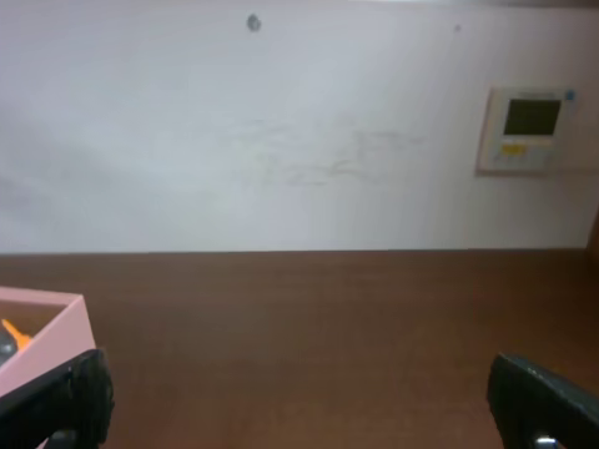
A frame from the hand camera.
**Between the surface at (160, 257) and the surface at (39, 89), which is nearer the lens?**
The surface at (39, 89), I think.

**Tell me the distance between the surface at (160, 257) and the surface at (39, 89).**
Looks like 28.6 centimeters.

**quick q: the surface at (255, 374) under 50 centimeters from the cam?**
Yes.

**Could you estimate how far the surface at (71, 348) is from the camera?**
It's roughly 33.6 centimeters from the lens.

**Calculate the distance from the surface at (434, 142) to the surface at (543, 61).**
It comes to 18.2 centimeters.

